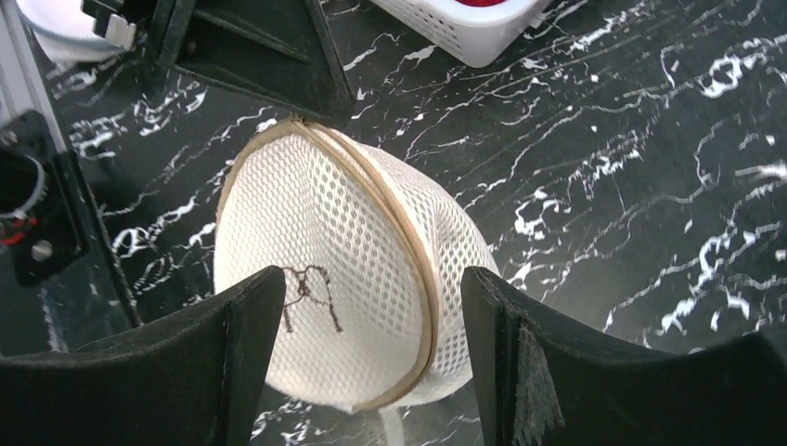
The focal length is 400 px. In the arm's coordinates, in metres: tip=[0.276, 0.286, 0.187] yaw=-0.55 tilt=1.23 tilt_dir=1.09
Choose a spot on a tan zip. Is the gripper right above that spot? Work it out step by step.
Tan zip: pixel (422, 269)
Going straight down, the gripper lands at: (390, 292)
Gap right in the image ≈ 0.016 m
Gap up in the image ≈ 0.008 m
Image right, in the arm's axes = (cos(yaw), sin(yaw)) = (cos(-0.55), sin(-0.55)) = (0.853, -0.523)
Image up, in the arm's axes = (-sin(yaw), cos(yaw)) = (0.523, 0.853)
Move = gap right × image right + gap up × image up = 0.016 × (0.853, -0.523) + 0.008 × (0.523, 0.853) = (0.018, -0.002) m
New position = tip + move = (0.276, 0.286) + (0.018, -0.002) = (0.294, 0.284) m
Length of the move = √(0.018² + (-0.002)²) = 0.018 m
Lined up (within 0.02 m)? 0.018 < 0.02, so yes
